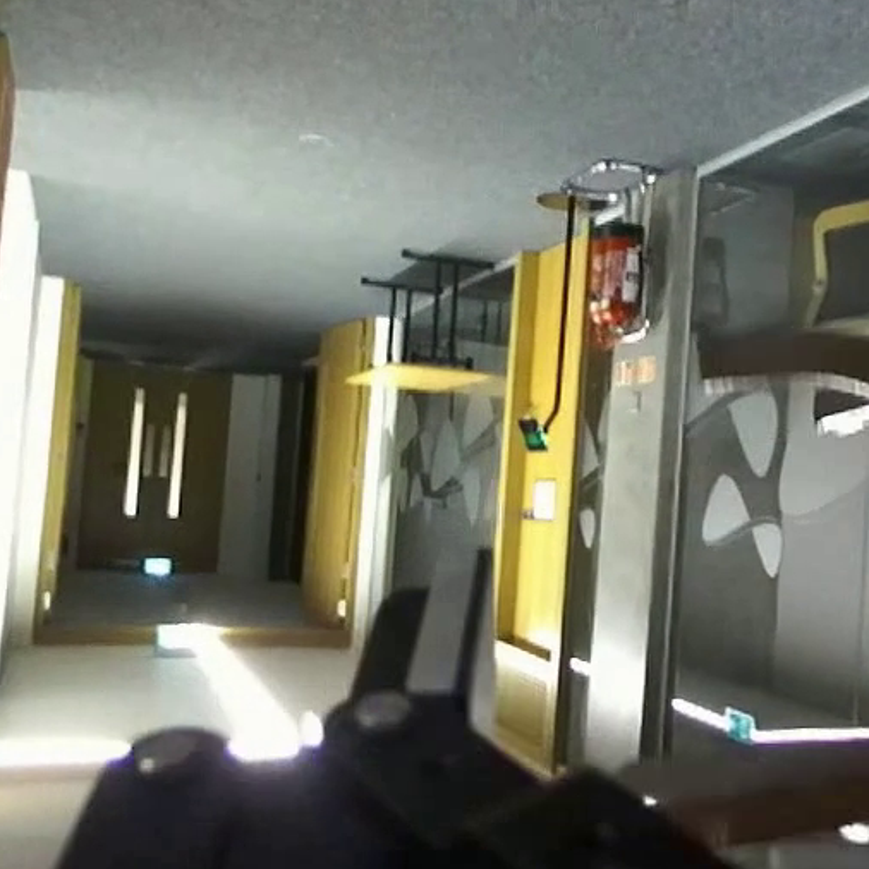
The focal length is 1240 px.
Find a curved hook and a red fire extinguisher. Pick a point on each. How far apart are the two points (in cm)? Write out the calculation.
Curved hook: pixel (787, 789), depth: about 40.3 cm
Red fire extinguisher: pixel (612, 239), depth: about 585.9 cm
Offset across the image: about 113.3 cm
Depth offset = 585.9 - 40.3 = 545.6 cm
Total distance = sqrt(offset across the image^2 + depth offset^2) = sqrt(113.3^2 + 545.6^2) = 557.2 cm
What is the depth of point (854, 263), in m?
4.74
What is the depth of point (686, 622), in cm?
569.4
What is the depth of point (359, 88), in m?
4.38
